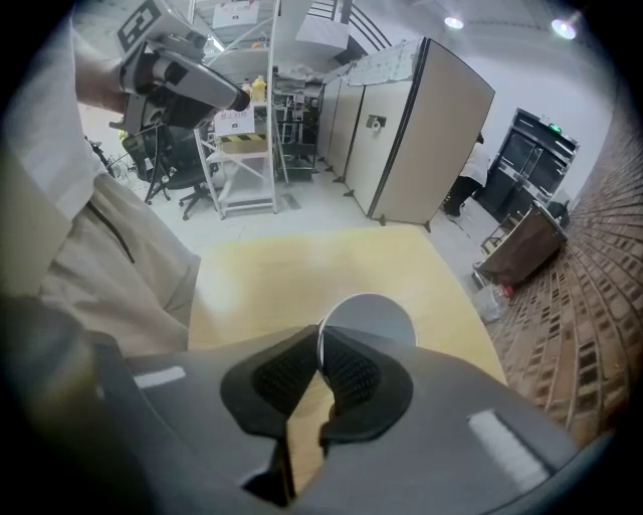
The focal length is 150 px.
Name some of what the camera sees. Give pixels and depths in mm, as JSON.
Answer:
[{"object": "cup", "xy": [374, 316], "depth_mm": 117}]

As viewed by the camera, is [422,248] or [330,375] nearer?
[330,375]

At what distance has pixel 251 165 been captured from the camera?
1.903 meters

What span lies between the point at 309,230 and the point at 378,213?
820mm

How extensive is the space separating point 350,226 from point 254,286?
1430mm

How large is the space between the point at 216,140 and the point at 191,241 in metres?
0.970

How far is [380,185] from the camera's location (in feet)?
4.642

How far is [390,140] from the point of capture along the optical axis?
111.6 centimetres

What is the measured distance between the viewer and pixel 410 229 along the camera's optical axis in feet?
1.423

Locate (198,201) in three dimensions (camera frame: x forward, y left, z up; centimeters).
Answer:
(160.9, 159.3, 63.1)

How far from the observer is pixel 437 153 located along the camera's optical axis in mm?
1088

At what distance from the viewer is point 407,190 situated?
1.421 m

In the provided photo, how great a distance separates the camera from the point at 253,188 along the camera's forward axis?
61.96 inches

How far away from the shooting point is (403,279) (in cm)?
31.1

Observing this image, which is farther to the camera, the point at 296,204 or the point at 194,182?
the point at 296,204

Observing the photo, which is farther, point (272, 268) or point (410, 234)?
point (410, 234)

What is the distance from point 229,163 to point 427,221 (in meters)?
3.112

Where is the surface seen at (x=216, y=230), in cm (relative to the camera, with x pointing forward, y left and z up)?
(133.1, 103.8, 19.2)
